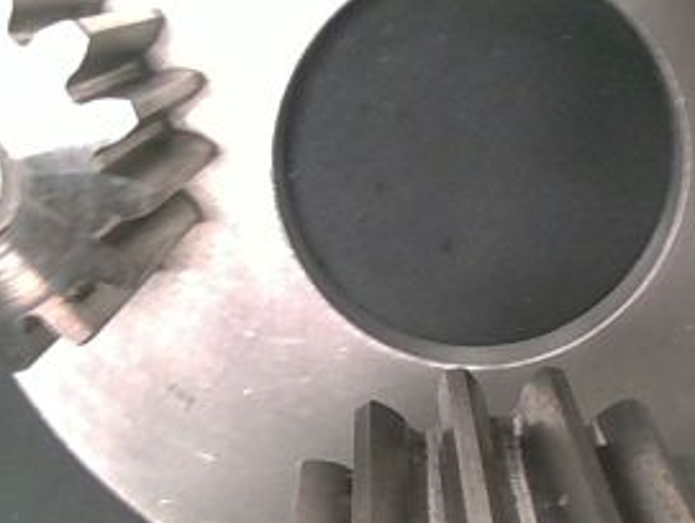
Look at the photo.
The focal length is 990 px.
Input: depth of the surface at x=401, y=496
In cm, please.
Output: 7.9 cm
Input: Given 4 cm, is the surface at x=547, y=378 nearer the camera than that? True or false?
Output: false
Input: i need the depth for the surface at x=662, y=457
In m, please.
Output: 0.079 m
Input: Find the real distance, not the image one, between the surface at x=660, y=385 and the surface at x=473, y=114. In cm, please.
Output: 4.4 cm
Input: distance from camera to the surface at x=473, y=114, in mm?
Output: 128 mm
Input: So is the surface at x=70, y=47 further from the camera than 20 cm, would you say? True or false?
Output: false
